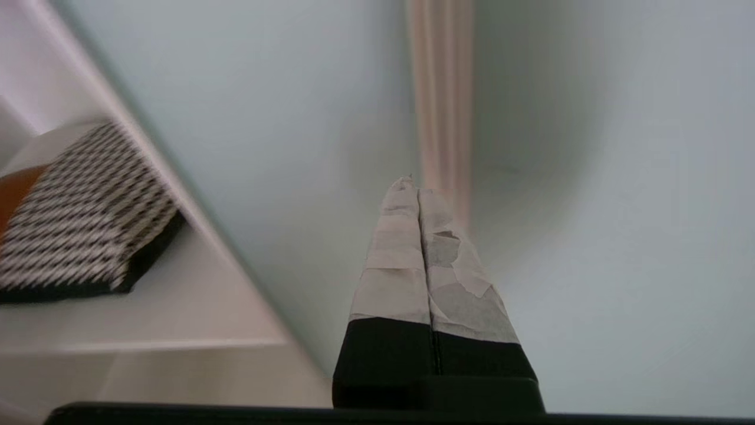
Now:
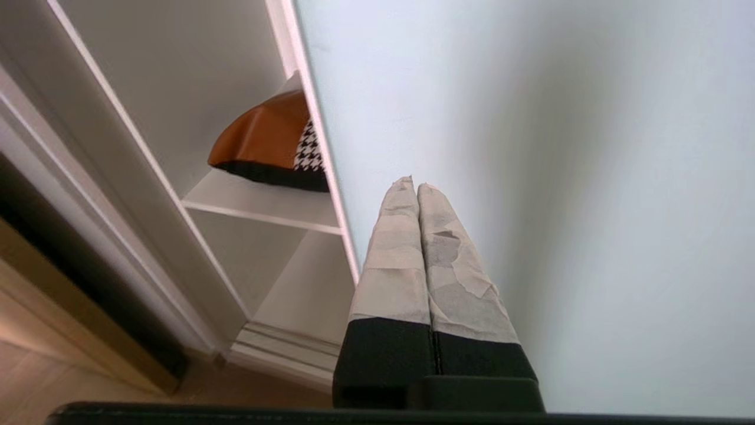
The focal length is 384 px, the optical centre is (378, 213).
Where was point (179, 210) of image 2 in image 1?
out of view
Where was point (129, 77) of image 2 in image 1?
out of view
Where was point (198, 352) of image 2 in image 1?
out of view
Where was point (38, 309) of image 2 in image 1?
out of view
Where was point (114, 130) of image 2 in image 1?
out of view
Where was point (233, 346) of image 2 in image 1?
out of view
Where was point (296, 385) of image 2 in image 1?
out of view
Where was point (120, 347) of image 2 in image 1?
out of view
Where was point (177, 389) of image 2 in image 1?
out of view
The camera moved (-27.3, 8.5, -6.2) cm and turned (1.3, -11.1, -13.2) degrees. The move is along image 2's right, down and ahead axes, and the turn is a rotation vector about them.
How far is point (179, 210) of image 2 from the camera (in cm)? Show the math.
In image 1: out of view, so can't triangulate
Depth by eye ≈ 81.0 cm
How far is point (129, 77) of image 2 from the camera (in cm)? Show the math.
In image 1: out of view, so can't triangulate
Depth by eye ≈ 64.7 cm
